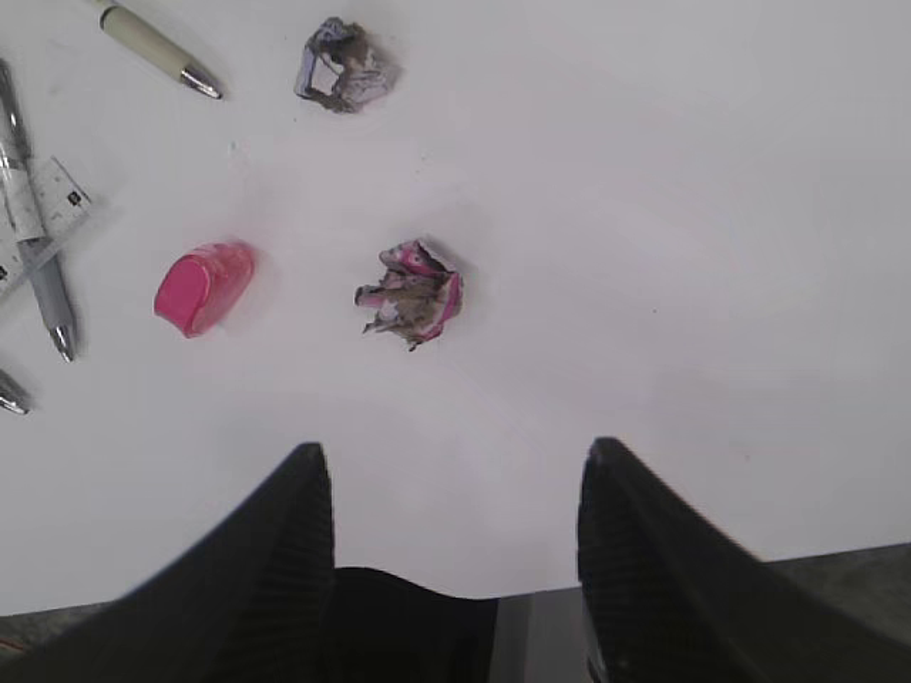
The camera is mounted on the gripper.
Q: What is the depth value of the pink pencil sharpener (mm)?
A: 268
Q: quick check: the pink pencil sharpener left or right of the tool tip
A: left
